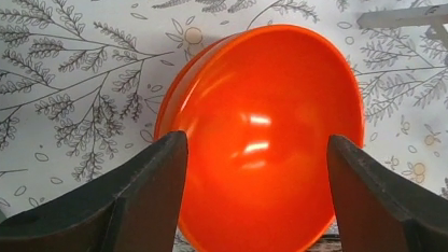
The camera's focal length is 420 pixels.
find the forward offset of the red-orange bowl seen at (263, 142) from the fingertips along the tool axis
4.3cm

